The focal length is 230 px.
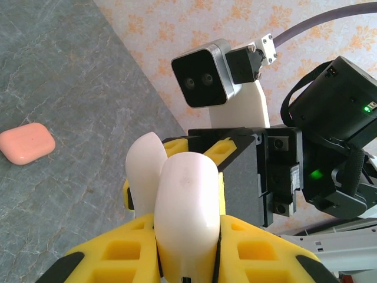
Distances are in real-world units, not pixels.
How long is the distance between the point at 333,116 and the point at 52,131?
13.63 inches

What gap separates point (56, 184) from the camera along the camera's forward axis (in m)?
0.31

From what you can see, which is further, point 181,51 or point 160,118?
point 181,51

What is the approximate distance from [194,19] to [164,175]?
60.7 cm

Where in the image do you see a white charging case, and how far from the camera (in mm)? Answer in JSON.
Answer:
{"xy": [185, 188], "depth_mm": 69}

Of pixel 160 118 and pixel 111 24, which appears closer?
pixel 160 118

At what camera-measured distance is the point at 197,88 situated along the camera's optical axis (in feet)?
0.57

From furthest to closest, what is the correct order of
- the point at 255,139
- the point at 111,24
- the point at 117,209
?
1. the point at 111,24
2. the point at 117,209
3. the point at 255,139

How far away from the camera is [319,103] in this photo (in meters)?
0.19

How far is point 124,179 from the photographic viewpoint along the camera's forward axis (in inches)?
15.89

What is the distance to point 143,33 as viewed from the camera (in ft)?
2.10

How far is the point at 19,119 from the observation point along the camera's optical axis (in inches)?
11.97

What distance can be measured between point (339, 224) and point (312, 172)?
595 millimetres

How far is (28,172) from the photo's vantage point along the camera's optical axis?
0.932 feet

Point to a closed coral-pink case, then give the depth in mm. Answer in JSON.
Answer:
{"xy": [26, 143], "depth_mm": 279}

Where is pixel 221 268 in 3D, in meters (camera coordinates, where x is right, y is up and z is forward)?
(0.009, -0.032, 0.059)

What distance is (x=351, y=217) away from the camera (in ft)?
0.75

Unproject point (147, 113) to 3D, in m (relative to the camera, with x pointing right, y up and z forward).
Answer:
(-0.090, 0.068, 0.550)

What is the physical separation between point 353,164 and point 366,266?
25.4 centimetres
